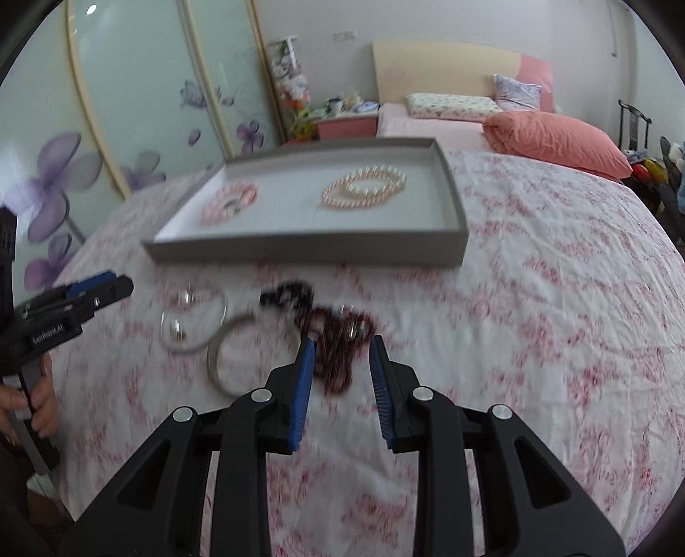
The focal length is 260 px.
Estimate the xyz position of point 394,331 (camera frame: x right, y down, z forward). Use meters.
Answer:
(0.032, 0.033, 0.160)

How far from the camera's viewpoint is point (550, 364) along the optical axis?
120mm

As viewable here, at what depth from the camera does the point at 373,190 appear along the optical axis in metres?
0.27

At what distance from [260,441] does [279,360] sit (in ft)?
0.32

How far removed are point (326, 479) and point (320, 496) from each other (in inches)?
0.41

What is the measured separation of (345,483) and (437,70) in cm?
224.9

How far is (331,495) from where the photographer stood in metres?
0.10

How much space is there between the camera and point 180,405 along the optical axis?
14.0 cm

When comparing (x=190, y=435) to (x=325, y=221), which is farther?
(x=325, y=221)

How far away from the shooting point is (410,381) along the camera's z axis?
87 mm

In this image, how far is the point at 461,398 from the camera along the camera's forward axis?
0.12m

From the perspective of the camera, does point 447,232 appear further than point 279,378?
Yes

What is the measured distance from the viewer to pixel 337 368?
14.6 cm

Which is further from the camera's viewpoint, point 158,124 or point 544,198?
point 158,124

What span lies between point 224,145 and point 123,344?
160.2cm

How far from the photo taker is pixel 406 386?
84 mm

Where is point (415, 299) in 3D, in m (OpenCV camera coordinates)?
(0.050, 0.015, 0.174)

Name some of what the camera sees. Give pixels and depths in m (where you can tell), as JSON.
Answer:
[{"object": "metal ring", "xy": [229, 202]}, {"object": "thicker bangle", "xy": [233, 343]}, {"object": "pearl bracelet", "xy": [364, 189]}, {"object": "thin silver bangle", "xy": [193, 317]}, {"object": "grey tray", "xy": [308, 251], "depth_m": 0.198}]
